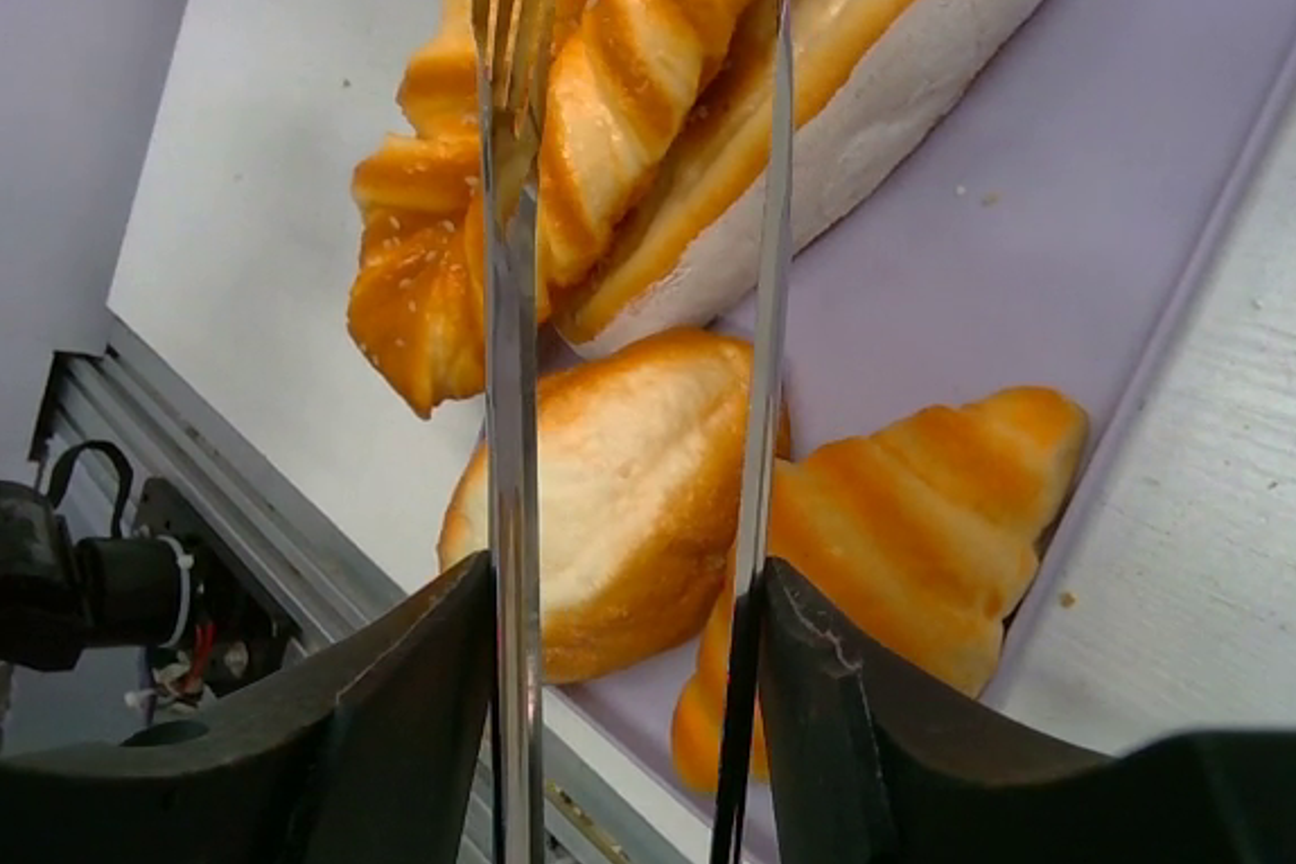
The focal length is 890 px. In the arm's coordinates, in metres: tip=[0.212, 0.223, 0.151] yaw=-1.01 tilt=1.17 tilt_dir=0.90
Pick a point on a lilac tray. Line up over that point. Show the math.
Lilac tray: at (1037, 247)
Spot straight below the gripper: (863, 594)
Error right in the picture: about 0.035 m
Error up in the picture: about 0.095 m
Picture right, in the arm's axes = (cos(yaw), sin(yaw)) = (cos(-1.01), sin(-1.01)) = (0.532, -0.847)
Picture up, in the arm's axes = (-sin(yaw), cos(yaw)) = (0.847, 0.532)
Move = error right * picture right + error up * picture up = 0.035 * (0.532, -0.847) + 0.095 * (0.847, 0.532) = (0.099, 0.021) m
Goal = tip + move = (0.212, 0.223) + (0.099, 0.021) = (0.311, 0.244) m
Distance to move = sqrt(0.099^2 + 0.021^2) = 0.101 m
Lined up before the move (within 0.02 m)? 0.101 >= 0.02, so no
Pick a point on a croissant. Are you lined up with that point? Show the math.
Croissant: at (913, 522)
Spot straight below the gripper: (863, 594)
Error right in the picture: about 0.011 m
Error up in the picture: about 0.017 m
Picture right, in the arm's axes = (cos(yaw), sin(yaw)) = (cos(-1.01), sin(-1.01)) = (0.532, -0.847)
Picture up, in the arm's axes = (-sin(yaw), cos(yaw)) = (0.847, 0.532)
Move = error right * picture right + error up * picture up = 0.011 * (0.532, -0.847) + 0.017 * (0.847, 0.532) = (0.020, 0.000) m
Goal = tip + move = (0.212, 0.223) + (0.020, 0.000) = (0.232, 0.223) m
Distance to move = sqrt(0.020^2 + 0.000^2) = 0.02000 m
Lined up (within 0.02 m)? 0.02000 >= 0.02, so no
